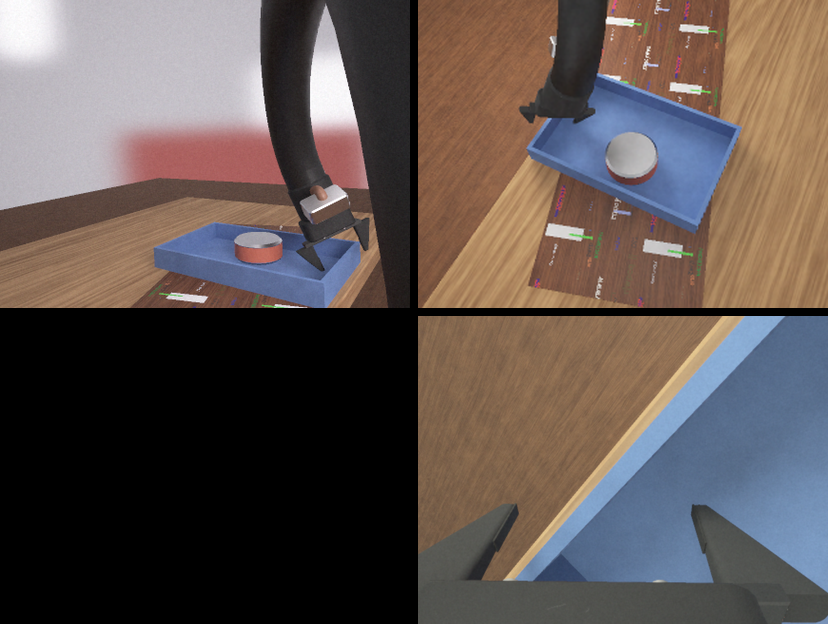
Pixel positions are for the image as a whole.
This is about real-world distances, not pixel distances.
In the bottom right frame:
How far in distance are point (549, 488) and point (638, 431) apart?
3.149ft

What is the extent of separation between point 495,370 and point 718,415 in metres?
1.02

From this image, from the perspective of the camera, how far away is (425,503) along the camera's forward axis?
1.38m

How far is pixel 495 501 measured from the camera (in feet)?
3.87

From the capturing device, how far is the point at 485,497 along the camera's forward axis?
1.20 metres

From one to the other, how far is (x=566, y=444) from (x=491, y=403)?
0.33 meters

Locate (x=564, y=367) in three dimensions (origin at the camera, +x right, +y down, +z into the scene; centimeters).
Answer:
(-17.4, -30.5, 86.4)

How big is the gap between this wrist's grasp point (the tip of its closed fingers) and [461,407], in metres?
1.17

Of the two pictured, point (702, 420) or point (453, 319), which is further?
point (453, 319)

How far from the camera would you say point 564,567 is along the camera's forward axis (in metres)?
0.16

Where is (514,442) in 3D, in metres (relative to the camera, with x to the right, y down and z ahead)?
(-0.390, -0.099, 1.037)

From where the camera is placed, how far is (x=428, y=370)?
108.9 centimetres

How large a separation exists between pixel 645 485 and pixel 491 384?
3.367 ft

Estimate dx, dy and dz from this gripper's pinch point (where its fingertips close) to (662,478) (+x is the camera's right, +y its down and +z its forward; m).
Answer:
(0.024, -0.012, 0.009)

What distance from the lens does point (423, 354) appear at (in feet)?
3.52

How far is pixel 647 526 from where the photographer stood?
0.14m

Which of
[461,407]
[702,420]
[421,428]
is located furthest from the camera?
[421,428]

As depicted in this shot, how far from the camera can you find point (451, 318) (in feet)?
3.18

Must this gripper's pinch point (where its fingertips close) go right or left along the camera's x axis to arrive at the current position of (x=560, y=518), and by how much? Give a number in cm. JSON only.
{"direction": "left", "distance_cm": 2.7}

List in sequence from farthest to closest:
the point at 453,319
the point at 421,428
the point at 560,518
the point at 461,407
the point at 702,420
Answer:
the point at 421,428 → the point at 461,407 → the point at 453,319 → the point at 560,518 → the point at 702,420

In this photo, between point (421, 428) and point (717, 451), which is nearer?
point (717, 451)

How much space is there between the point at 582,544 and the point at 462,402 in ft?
3.67

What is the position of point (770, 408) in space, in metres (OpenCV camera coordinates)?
(0.051, -0.021, 0.100)

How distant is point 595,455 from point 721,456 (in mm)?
820

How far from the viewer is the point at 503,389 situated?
979mm

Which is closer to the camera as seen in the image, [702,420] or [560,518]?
[702,420]
